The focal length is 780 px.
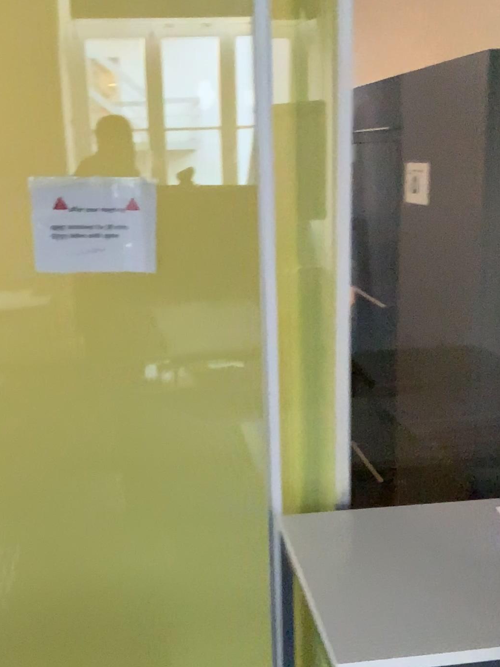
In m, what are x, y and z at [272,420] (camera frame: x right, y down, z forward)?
(0.06, 0.23, 2.01)

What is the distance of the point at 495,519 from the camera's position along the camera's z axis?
1.91m

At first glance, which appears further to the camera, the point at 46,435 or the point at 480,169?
the point at 480,169

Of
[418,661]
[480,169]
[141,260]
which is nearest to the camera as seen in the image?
[418,661]

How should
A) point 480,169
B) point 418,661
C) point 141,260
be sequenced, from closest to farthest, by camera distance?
point 418,661, point 141,260, point 480,169

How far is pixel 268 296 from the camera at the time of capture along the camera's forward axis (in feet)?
6.33

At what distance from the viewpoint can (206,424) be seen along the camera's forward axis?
2.04 meters

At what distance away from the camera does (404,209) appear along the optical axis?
2.76m

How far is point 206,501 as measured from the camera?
2.09 m

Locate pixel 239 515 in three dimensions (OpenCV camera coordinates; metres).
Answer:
(-0.03, 0.49, 2.12)

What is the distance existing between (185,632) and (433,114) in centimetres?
173

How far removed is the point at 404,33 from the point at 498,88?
2372 millimetres

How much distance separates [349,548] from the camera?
1.83 metres

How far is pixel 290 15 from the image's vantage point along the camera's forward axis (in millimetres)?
1848

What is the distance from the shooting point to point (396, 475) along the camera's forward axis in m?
2.95

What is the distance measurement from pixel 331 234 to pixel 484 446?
0.88m

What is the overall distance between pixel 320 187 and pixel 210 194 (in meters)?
0.28

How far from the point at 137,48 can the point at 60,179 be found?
13.9 inches

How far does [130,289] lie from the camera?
75.8 inches

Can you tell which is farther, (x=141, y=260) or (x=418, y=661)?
(x=141, y=260)

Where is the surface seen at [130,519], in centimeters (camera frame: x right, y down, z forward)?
(-32, 49, 207)

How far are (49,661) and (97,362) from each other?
861 mm
